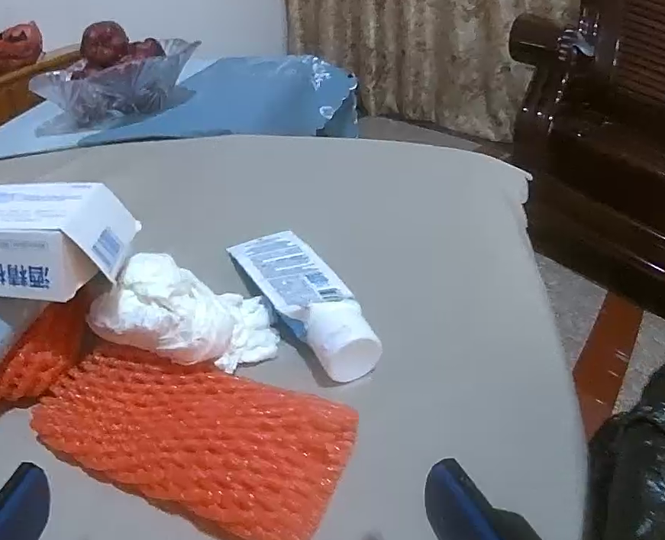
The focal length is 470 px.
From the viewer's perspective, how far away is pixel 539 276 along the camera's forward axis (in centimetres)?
28.4

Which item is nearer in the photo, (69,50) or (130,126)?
(130,126)

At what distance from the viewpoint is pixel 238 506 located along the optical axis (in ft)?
0.443

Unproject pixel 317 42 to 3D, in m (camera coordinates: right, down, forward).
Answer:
(-0.027, -1.220, 2.311)

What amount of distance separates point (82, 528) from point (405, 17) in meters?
2.288

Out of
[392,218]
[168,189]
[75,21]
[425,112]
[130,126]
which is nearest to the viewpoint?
[392,218]

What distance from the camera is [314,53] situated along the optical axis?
92.86 inches

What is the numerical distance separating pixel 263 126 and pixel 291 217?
28.0cm

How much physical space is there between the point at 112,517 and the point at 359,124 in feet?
7.174

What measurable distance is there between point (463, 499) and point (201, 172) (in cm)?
37.5

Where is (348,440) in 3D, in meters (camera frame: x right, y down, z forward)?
(0.007, 0.062, 0.166)

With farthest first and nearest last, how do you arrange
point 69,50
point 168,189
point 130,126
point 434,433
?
point 69,50, point 130,126, point 168,189, point 434,433

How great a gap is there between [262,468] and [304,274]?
0.433 feet

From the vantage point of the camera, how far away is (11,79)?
1.033 m

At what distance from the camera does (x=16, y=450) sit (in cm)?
16.4

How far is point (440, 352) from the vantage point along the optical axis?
0.224 meters

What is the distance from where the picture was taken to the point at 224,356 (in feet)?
0.665

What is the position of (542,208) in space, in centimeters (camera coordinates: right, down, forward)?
(57.1, -17.5, 117.2)

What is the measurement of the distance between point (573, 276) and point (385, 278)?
42.71 inches

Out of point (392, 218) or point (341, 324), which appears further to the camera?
point (392, 218)

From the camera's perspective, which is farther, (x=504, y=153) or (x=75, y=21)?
(x=504, y=153)

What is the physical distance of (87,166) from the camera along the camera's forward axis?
452 mm

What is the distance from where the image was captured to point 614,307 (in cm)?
105.4
